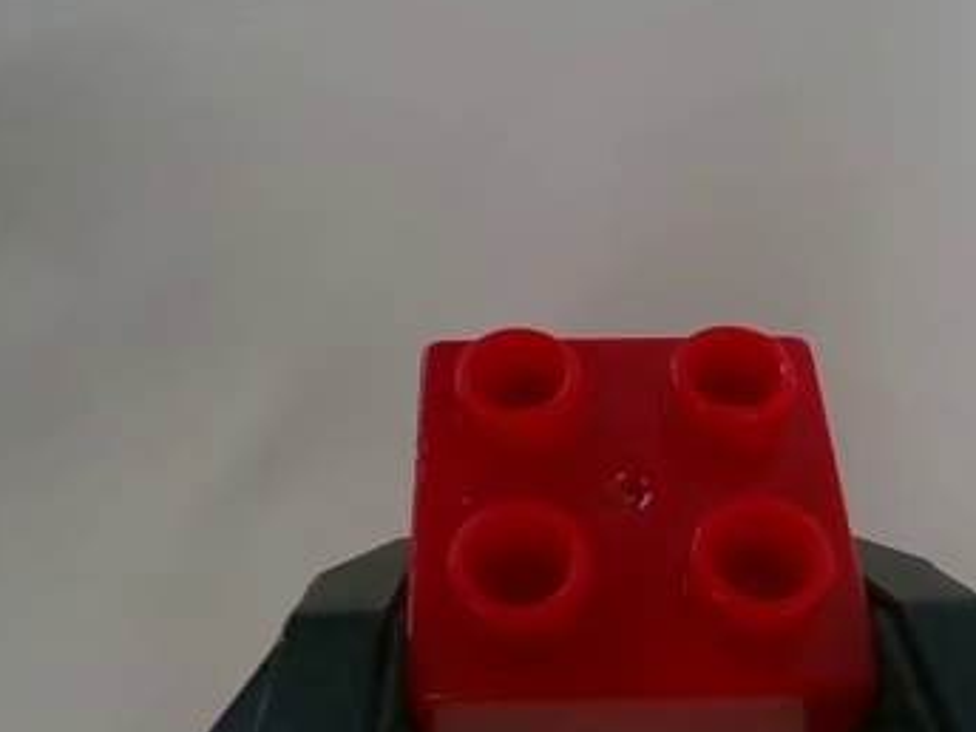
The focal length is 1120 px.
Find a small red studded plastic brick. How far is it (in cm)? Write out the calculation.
Location: (631, 611)
Edge pixels: (408, 603), (865, 593)
Apparent size = √((865 - 408)² + (603 - 593)²) = 457 px
True size ≈ 3.1 cm
Distance = focal length × true size / apparent size = 1120 × 3.1 / 457 = 7.6 cm
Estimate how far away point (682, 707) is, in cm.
7.3
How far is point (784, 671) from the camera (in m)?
0.073
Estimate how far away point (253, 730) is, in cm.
6.6
